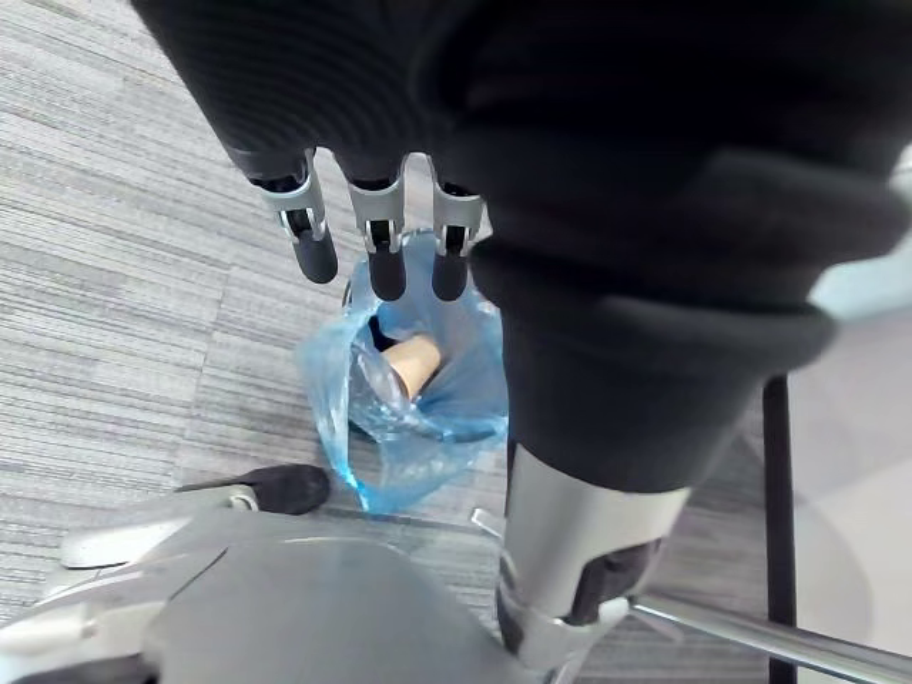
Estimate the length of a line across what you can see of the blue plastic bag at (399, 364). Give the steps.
True size: about 20.6 cm
Edge pixels: (350, 284), (464, 470)
Apparent size = sqrt((464 - 350)^2 + (470 - 284)^2) = 218 px
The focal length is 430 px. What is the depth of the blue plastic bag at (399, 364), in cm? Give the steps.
Depth = focal length * true size / apparent size = 430 * 20.6 / 218 = 40.6 cm
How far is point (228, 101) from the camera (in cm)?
6.6
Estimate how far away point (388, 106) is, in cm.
6.0
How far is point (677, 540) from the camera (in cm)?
79.6
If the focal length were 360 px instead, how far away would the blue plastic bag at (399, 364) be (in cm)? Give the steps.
Depth = focal length * true size / apparent size = 360 * 20.6 / 218 = 34.0 cm
